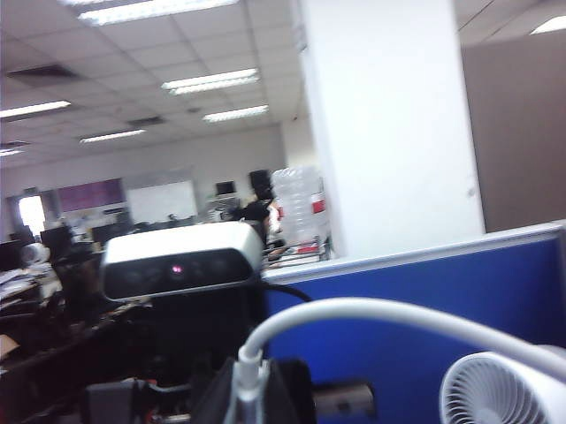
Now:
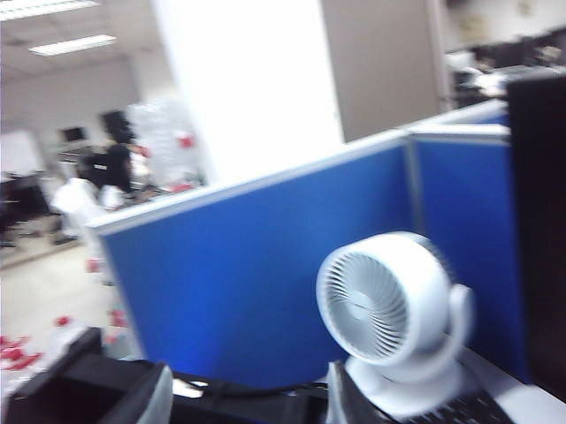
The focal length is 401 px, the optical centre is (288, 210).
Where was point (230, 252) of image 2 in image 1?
[344, 332]
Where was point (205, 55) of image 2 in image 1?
[346, 128]
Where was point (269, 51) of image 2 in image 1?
[409, 126]
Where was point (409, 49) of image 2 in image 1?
out of view
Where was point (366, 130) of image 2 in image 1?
[513, 211]
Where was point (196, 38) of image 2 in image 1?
[339, 113]
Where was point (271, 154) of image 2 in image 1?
[400, 226]
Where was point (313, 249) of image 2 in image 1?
[436, 345]
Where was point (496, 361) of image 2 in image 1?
out of view
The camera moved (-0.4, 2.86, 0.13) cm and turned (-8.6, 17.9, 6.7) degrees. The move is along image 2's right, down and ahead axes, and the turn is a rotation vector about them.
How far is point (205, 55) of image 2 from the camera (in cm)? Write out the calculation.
In image 1: (346, 128)
Lens distortion: small
Corrected for the turn = (346, 128) rotated by (8.6, -17.9, -6.7) degrees = (205, 62)
Disparity in y = 62 − 55 = 7 px, too small to triangulate
Estimated depth ≈ 162.0 cm
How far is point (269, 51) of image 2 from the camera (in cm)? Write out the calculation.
In image 1: (409, 126)
Lens distortion: small
Corrected for the turn = (409, 126) rotated by (8.6, -17.9, -6.7) degrees = (269, 59)
Disparity in y = 59 − 51 = 8 px, too small to triangulate
Estimated depth ≈ 165.9 cm
